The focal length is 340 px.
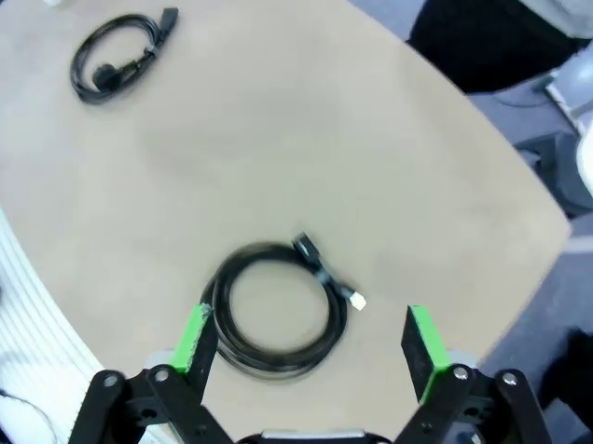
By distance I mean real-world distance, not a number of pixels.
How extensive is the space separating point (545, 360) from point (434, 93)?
4.823ft

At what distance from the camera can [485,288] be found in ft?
1.213

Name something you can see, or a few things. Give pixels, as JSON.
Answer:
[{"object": "tied cable", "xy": [279, 311]}]

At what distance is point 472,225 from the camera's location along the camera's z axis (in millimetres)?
378

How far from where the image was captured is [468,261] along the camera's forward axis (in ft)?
1.226

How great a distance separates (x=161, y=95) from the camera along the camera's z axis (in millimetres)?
405

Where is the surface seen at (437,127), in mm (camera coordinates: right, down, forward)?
(178, -121, 391)

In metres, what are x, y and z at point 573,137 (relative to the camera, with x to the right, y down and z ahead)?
(0.952, -0.299, 0.855)

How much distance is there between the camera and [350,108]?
39.6 cm

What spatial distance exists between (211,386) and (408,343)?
0.316 m

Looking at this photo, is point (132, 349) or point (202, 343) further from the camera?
point (132, 349)

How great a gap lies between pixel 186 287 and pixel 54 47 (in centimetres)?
48.9

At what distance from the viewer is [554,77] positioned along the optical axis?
44.55 inches

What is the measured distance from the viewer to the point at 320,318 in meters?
0.370

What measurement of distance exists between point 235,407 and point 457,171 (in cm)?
39.6

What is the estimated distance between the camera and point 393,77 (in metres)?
0.399

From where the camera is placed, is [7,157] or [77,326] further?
[7,157]

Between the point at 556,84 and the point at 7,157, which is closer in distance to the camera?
the point at 7,157
